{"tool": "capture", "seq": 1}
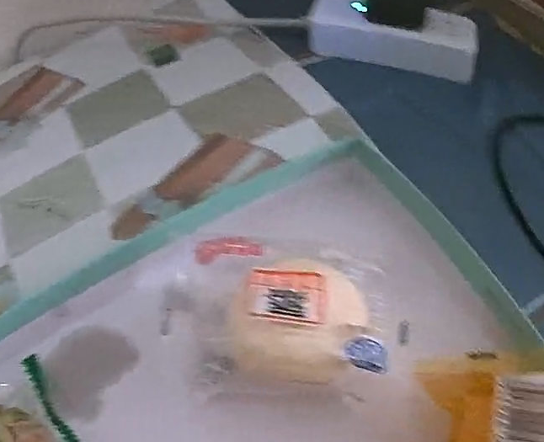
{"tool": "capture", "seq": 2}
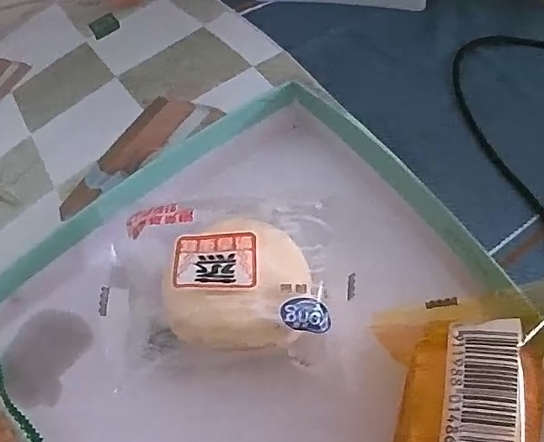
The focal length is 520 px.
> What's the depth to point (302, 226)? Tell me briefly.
Looks like 0.198 m.
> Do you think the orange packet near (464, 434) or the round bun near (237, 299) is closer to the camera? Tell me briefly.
That's the orange packet.
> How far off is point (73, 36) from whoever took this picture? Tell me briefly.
It's about 0.360 m away.
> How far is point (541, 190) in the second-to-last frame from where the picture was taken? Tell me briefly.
0.281 m or so.
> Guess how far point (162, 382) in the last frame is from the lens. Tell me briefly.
The depth is 0.209 m.
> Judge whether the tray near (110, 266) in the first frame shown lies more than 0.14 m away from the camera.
Yes.
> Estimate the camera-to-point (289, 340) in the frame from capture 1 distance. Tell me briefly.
The depth is 0.186 m.
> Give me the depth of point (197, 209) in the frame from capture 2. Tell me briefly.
Depth: 0.205 m.
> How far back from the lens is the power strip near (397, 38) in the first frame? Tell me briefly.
I'd estimate 0.337 m.
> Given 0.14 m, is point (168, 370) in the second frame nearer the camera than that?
No.
